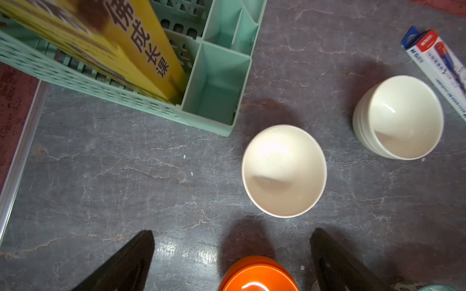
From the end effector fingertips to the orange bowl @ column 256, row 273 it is 17.5 cm.
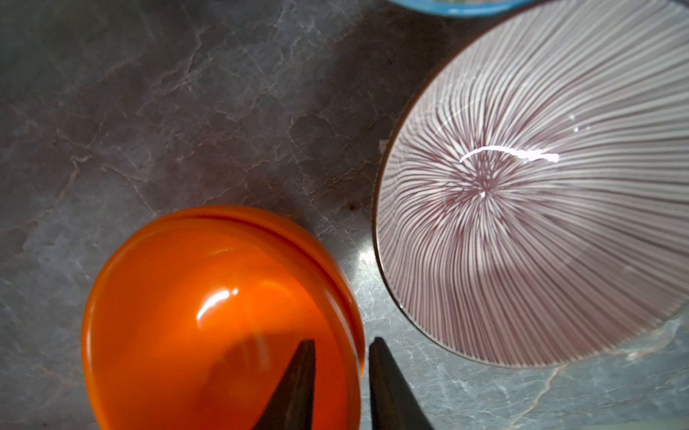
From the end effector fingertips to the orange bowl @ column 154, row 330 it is 8.8 cm.
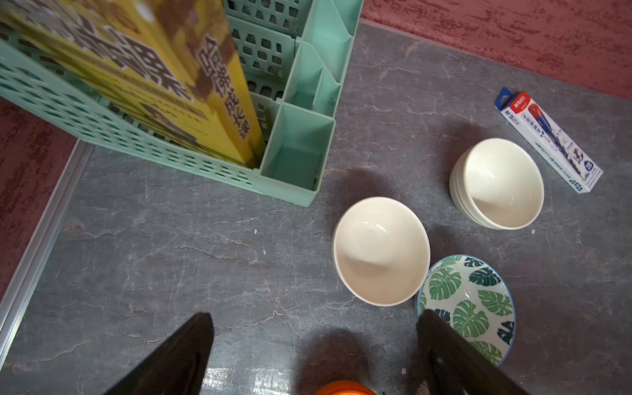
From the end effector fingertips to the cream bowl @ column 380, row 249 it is 22.9 cm.
